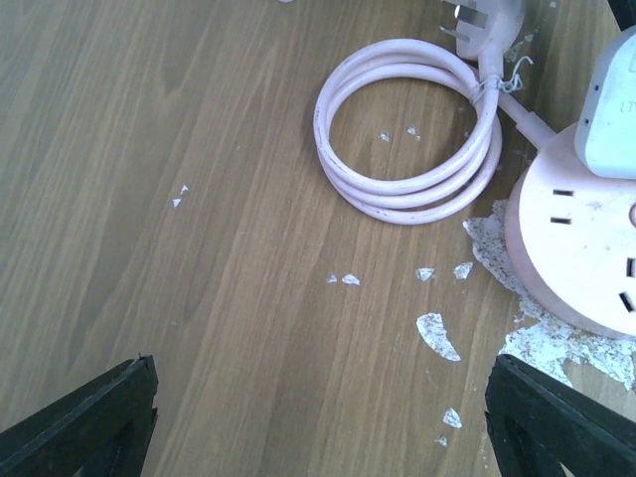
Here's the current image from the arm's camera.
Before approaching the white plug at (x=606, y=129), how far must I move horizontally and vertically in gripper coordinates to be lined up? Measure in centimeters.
11.5 centimeters to the right, then 4.6 centimeters up
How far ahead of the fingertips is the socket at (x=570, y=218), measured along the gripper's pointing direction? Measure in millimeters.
83 millimeters
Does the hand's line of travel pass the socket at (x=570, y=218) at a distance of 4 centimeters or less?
No
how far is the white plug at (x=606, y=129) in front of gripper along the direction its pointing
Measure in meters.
0.087 meters
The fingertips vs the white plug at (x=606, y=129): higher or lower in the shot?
Lower
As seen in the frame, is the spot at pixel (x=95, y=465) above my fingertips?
No
